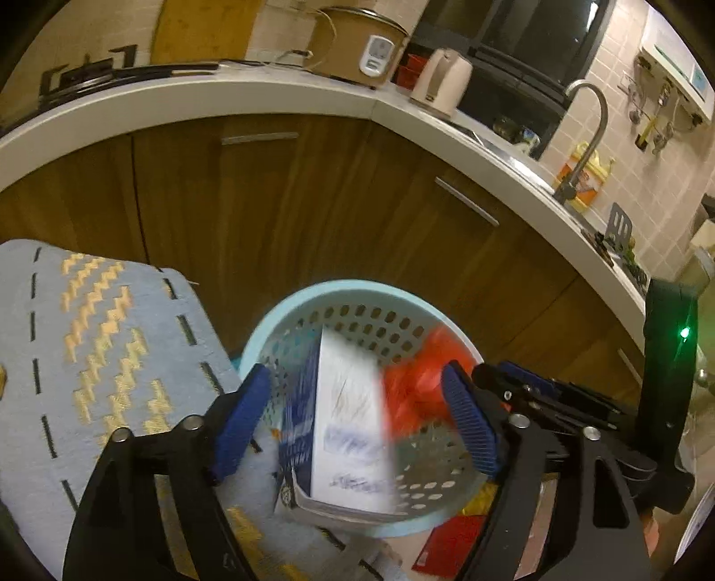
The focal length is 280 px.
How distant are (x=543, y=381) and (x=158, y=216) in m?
0.490

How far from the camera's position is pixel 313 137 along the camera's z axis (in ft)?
1.456

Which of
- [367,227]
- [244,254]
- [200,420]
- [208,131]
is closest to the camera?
[200,420]

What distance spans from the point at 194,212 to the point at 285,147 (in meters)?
0.190

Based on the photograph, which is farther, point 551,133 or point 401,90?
point 401,90

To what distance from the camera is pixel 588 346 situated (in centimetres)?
39.2

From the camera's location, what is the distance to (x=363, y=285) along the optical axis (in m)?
0.322

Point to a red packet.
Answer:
(452,545)

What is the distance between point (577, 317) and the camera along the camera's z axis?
39.2cm

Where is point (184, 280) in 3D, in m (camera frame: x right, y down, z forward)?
(-0.135, -0.012, 0.185)

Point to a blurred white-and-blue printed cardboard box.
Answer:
(344, 425)

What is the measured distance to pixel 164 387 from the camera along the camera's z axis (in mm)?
121

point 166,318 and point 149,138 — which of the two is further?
point 149,138

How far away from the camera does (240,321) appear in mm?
703

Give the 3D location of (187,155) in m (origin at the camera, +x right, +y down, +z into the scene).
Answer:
(-0.231, -0.191, 0.286)

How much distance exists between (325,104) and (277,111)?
9.8cm

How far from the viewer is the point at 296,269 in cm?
75.1

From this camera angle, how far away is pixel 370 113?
0.474 metres

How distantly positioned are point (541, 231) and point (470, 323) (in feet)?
0.846
